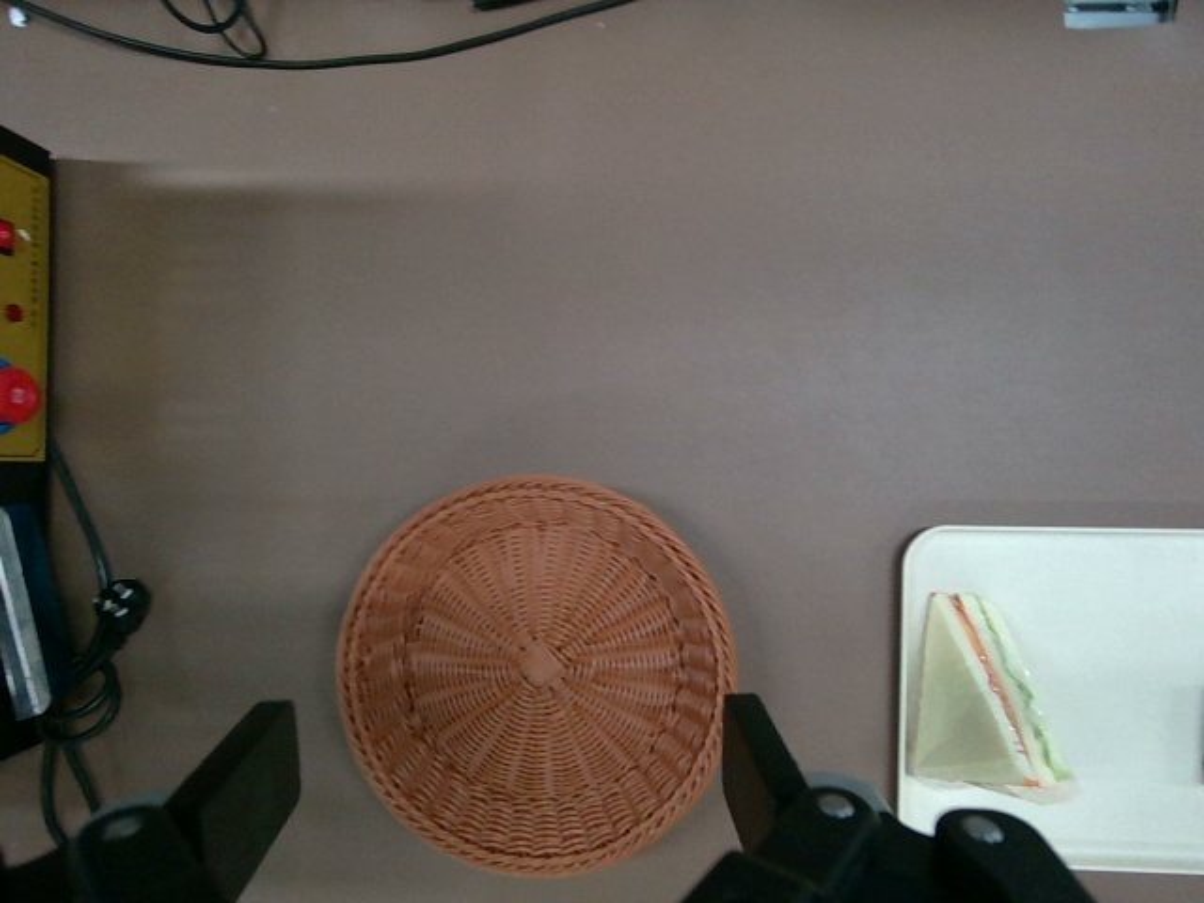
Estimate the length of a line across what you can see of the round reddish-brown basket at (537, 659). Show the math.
Actual size ~ 28.6 cm
Edges: (493, 867), (575, 481)
Size in pixels = sqrt((575 - 493)**2 + (867 - 481)**2) = 395 px
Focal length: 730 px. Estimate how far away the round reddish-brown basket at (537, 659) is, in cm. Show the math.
Depth = focal length * actual size / size in pixels = 730 * 28.6 / 395 = 52.9 cm
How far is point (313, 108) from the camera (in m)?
0.594
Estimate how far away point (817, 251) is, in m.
0.578
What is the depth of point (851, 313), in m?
0.576
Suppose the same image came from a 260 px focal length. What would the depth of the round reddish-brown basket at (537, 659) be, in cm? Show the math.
Depth = focal length * actual size / size in pixels = 260 * 28.6 / 395 = 18.8 cm
